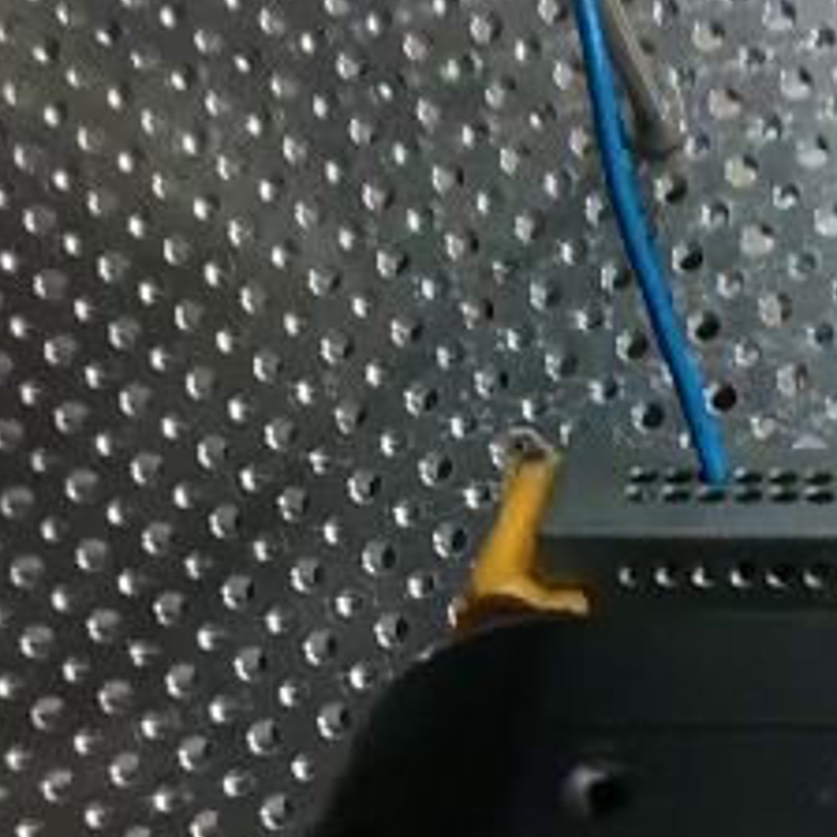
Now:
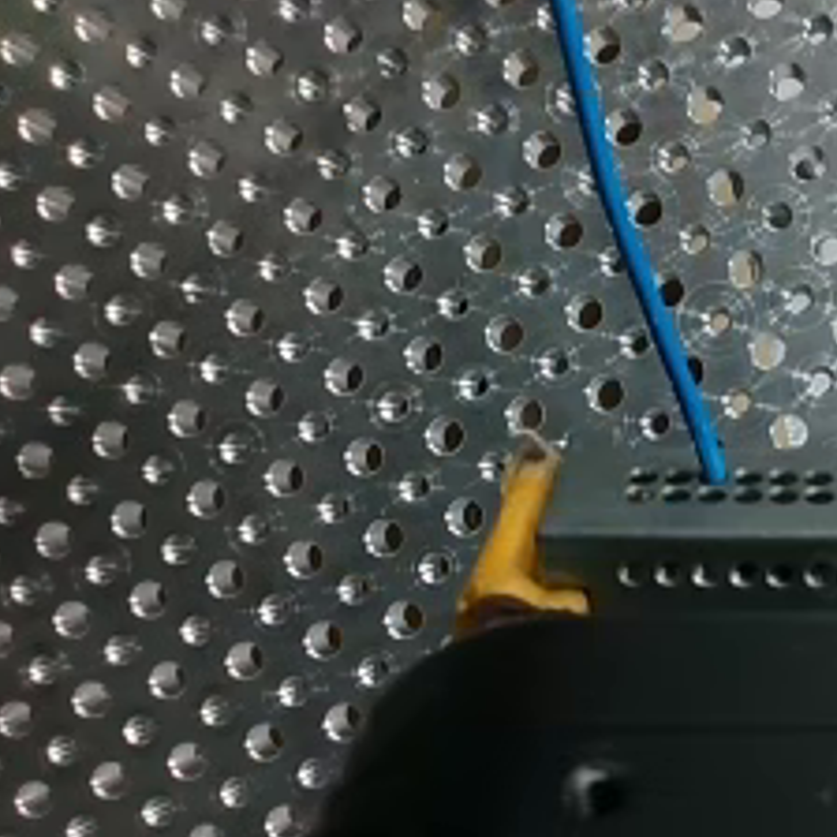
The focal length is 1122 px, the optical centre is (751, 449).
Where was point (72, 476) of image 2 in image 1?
[112, 498]
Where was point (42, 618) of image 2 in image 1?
[79, 623]
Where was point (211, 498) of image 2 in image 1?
[231, 520]
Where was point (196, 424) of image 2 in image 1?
[222, 456]
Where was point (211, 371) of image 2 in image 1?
[237, 410]
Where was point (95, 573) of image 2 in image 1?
[126, 585]
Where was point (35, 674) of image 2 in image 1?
[68, 672]
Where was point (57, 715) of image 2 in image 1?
[85, 709]
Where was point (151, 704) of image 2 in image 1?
[166, 701]
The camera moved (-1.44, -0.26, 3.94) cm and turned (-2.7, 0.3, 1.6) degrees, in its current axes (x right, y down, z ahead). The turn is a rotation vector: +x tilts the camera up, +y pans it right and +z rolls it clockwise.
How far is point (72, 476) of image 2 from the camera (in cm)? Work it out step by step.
Same point in image 1: (112, 498)
Lens distortion: small
With the camera's turn undone = (112, 498) rotated by (2.7, -0.3, -1.6) degrees = (106, 463)
Disparity in x = 106 - 72 = 34 px
Pixels from centre = 106 - 751 = -645 px
Depth = (focal length * move right - pixels from centre * move ahead) / disparity = (1122 * (-1.44) - (-645) * 3.94) / 34 = (-1615.68 - (-2541.3)) / 34 = 925.62 / 34 = 27.2 cm
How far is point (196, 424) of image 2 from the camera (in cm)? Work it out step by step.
Same point in image 1: (222, 456)
Lens distortion: small
With the camera's turn undone = (222, 456) rotated by (2.7, -0.3, -1.6) degrees = (214, 418)
Disparity in x = 214 - 196 = 18 px
Pixels from centre = 214 - 751 = -537 px
Depth = (focal length * move right - pixels from centre * move ahead) / disparity = (1122 * (-1.44) - (-537) * 3.94) / 18 = (-1615.68 - (-2115.78)) / 18 = 500.1 / 18 = 27.8 cm
